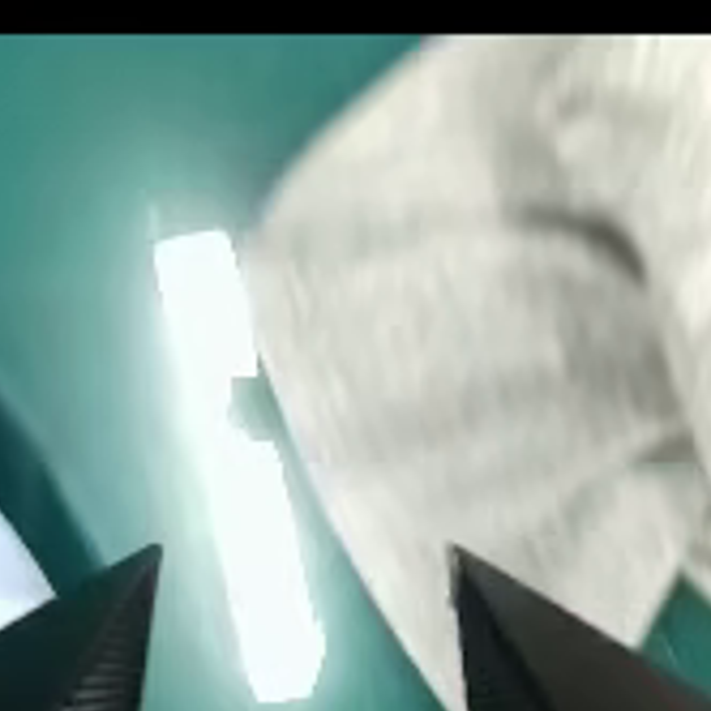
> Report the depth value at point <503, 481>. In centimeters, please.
32.0 centimeters
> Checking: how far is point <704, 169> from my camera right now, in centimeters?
31.2 centimeters
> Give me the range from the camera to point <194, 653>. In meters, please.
0.331 meters
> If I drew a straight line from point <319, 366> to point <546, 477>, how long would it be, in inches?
3.1 inches
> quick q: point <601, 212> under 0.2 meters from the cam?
no
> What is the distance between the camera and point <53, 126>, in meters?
0.327 meters
